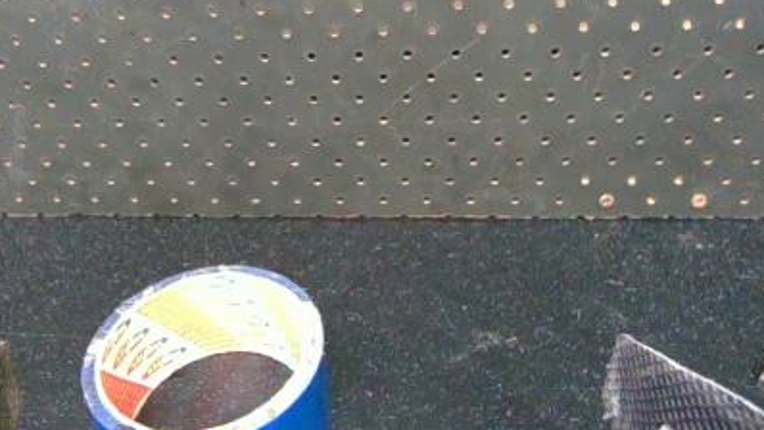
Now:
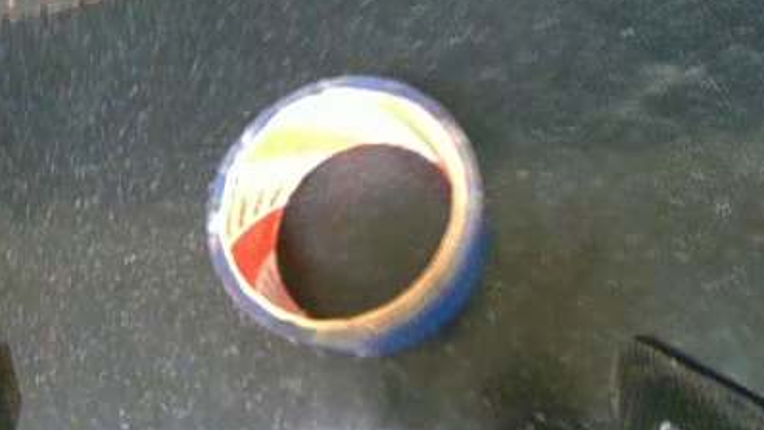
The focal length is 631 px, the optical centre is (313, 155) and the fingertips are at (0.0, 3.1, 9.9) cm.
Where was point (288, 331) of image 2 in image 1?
out of view
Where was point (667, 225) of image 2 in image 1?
out of view
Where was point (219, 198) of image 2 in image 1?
[108, 329]
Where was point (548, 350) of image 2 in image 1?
out of view
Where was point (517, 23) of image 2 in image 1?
[384, 288]
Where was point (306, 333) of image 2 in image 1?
out of view
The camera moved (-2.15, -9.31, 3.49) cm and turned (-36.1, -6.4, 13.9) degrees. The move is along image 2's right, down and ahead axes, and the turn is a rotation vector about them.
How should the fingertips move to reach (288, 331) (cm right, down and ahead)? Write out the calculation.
In image 1: out of view, so can't triangulate
Depth ≈ 19.6 cm
Right of the camera = (x − centre x) × depth ÷ focal length = (288 − 313) × 19.6 ÷ 631 = -0.8 cm
Down from the camera = (y − centre y) × depth ÷ focal length = (331 − 155) × 19.6 ÷ 631 = 5.5 cm
Offset = (right, down, depth) − fingertips = (-0.8, 5.5, 19.6) − (0.0, 3.1, 9.9) = (-0.8, 2.4, 9.7) cm
If I closed now, would that point be between the fingertips? no
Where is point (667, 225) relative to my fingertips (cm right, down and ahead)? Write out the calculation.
In image 1: out of view, so can't triangulate
Depth ≈ 21.8 cm
Right of the camera = (x − centre x) × depth ÷ focal length = (667 − 313) × 21.8 ÷ 631 = 12.2 cm
Down from the camera = (y − centre y) × depth ÷ focal length = (225 − 155) × 21.8 ÷ 631 = 2.4 cm
Offset = (right, down, depth) − fingertips = (12.2, 2.4, 21.8) − (0.0, 3.1, 9.9) = (12.2, -0.7, 11.9) cm
If I closed now, would that point be between the fingertips? no
